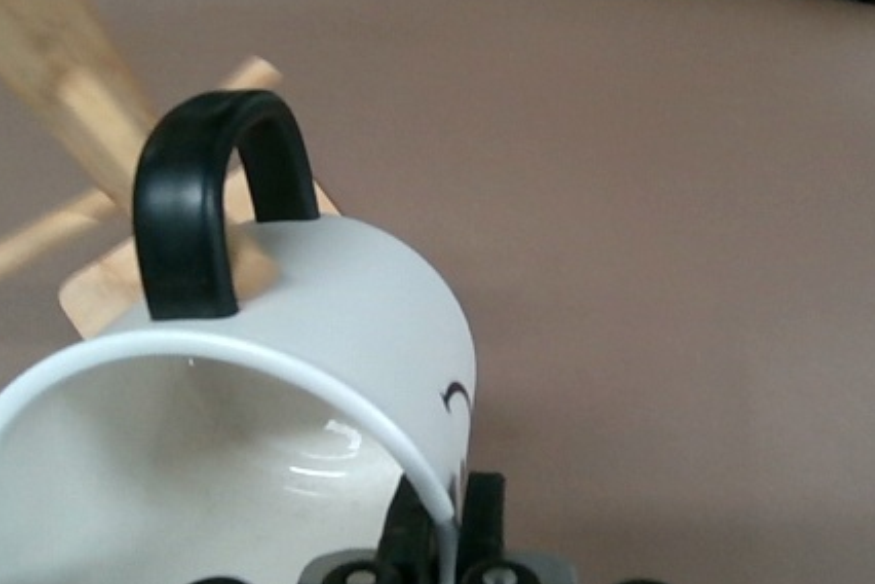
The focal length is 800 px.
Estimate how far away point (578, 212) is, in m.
0.520
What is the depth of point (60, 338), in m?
0.465
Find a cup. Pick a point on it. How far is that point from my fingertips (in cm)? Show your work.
Where the fingertips would meet: pixel (449, 546), depth ≈ 16.4 cm
Cup: pixel (216, 436), depth ≈ 20.7 cm
Forward = object depth - fingertip depth = 20.7 - 16.4 = 4.3 cm
Right of the fingertips ≈ -6.4 cm
Down from the fingertips ≈ -1.2 cm
Total distance = sqrt(forward^2 + right^2 + down^2) = sqrt(4.3^2 + (-6.4)^2 + (-1.2)^2) = 7.8 cm
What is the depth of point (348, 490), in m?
0.217
